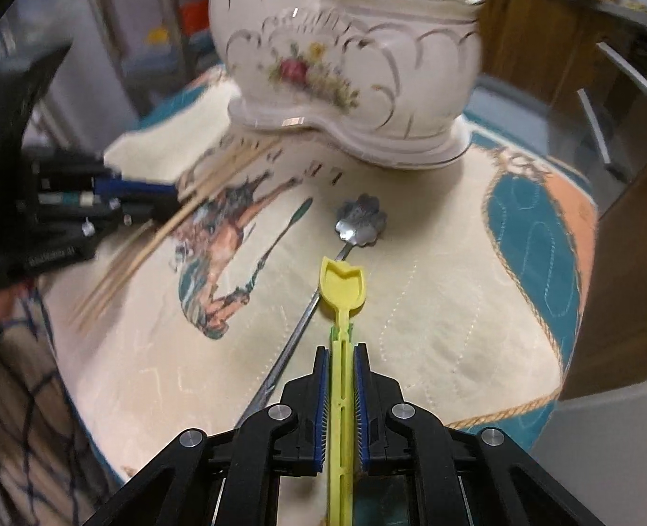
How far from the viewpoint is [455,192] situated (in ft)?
0.55

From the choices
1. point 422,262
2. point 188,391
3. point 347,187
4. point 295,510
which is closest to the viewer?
point 295,510

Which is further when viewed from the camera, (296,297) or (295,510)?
(296,297)

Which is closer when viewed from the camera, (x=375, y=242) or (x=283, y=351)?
(x=283, y=351)

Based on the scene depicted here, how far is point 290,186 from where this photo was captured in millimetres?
178

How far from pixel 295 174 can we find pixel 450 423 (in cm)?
16.7

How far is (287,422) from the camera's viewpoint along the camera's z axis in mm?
72

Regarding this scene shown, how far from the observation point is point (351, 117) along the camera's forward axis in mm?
148

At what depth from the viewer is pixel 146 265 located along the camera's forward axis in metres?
0.16

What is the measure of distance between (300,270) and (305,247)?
14 millimetres

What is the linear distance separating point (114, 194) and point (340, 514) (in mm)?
200

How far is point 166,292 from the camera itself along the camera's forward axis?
147 millimetres

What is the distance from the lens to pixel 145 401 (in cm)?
11.8

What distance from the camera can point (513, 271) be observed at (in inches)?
5.41

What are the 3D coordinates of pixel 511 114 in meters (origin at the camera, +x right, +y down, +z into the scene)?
(0.895, -0.755, 1.066)

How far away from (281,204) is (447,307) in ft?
0.36

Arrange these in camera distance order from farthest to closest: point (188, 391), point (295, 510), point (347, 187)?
point (347, 187), point (188, 391), point (295, 510)

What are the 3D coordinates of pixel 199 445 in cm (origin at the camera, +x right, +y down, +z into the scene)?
(-3.4, 4.7, 6.1)

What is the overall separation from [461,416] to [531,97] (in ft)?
5.37

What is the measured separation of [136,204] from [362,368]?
0.16 meters

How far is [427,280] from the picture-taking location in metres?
0.14

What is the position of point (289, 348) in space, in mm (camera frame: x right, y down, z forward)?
(-16, 39, 128)

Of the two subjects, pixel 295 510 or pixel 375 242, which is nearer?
pixel 295 510
